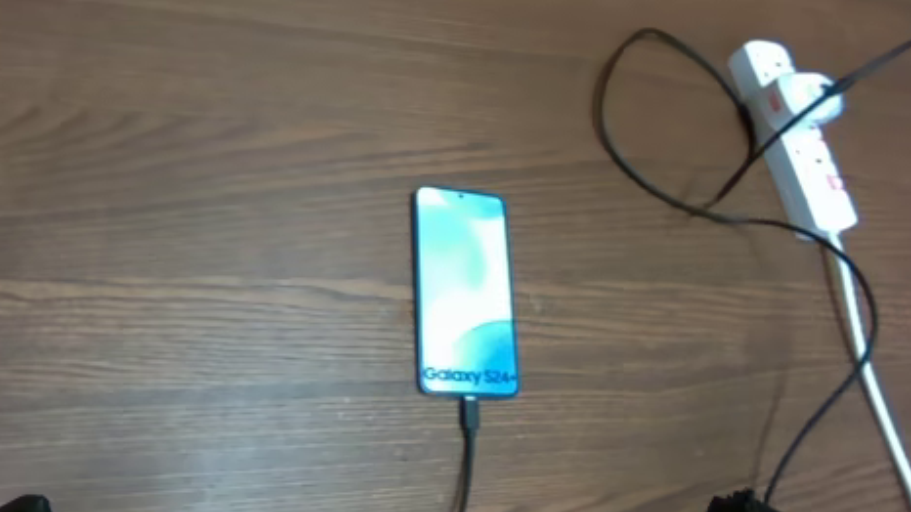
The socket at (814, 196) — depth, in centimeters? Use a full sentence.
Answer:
Looking through the camera, the socket at (814, 196) is about 59 cm away.
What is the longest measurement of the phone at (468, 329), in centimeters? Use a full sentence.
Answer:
Judging from the image, the phone at (468, 329) is about 16 cm long.
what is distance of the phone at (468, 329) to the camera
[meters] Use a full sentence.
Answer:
Seen from the camera, the phone at (468, 329) lies at a depth of 0.46 m.
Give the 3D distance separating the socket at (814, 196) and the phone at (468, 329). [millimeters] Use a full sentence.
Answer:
The socket at (814, 196) and the phone at (468, 329) sit about 389 mm from each other.
